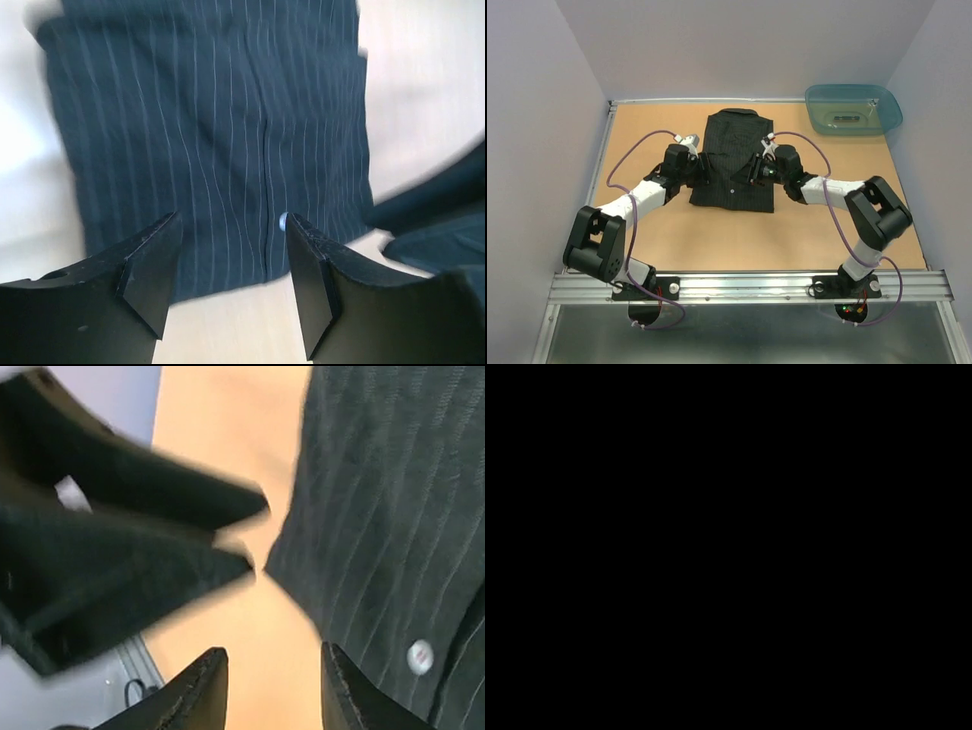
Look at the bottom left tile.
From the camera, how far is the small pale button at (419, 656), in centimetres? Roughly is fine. Approximately 23 cm.
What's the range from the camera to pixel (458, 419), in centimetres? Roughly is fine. Pixel (458, 419) sits about 21 cm away.
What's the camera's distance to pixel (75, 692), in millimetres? Depth: 779 mm.
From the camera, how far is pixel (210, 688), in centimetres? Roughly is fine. Estimated at 11 cm.
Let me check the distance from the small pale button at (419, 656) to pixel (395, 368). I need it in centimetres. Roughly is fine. Best guess: 14 cm.
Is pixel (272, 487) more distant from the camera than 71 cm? no
